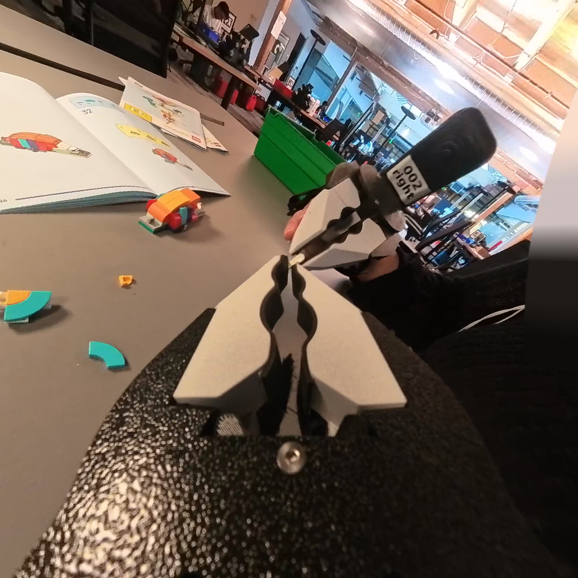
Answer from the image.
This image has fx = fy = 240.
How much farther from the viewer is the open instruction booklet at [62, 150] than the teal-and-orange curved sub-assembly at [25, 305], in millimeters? 85mm
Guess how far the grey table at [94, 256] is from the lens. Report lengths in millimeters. 172mm
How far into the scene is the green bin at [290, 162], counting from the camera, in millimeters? 525mm
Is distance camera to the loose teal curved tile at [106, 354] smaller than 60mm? no
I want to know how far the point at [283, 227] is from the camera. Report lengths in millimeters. 391mm
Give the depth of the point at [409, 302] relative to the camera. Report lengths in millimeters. 334mm
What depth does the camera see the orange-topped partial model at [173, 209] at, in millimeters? 223mm
